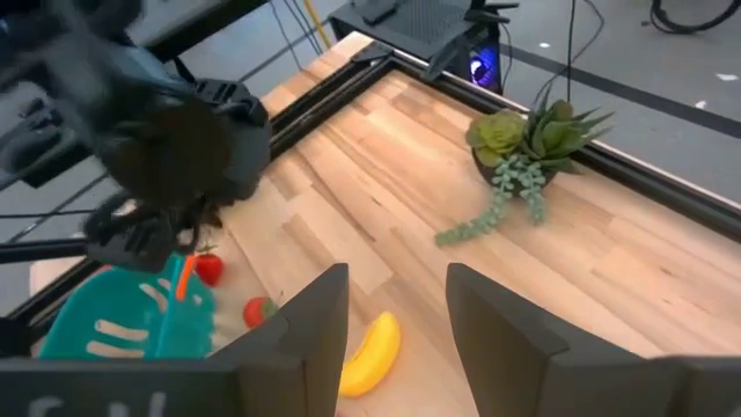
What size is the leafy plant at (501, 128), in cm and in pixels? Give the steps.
Physical size ≈ 6.0 cm
Endpoints: (475, 152), (518, 114)
Apparent size = sqrt((518 - 475)^2 + (152 - 114)^2) = 57 px
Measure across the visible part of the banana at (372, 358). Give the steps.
Physical size ≈ 3.4 cm
Endpoints: (358, 349), (388, 369)
Apparent size = sqrt((388 - 358)^2 + (369 - 349)^2) = 36 px
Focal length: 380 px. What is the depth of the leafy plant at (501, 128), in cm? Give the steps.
Distance from the camera = focal length * physical size / apparent size = 380 * 6.0 / 57 = 40.0 cm
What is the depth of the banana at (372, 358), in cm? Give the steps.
Distance from the camera = focal length * physical size / apparent size = 380 * 3.4 / 36 = 35.9 cm
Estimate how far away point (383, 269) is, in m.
0.445
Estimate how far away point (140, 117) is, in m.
0.165
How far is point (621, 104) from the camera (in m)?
1.524
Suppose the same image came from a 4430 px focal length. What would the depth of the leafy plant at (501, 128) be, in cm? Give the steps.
Distance from the camera = focal length * physical size / apparent size = 4430 * 6.0 / 57 = 466.3 cm
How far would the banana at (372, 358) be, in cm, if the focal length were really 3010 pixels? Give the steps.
Distance from the camera = focal length * physical size / apparent size = 3010 * 3.4 / 36 = 284.3 cm
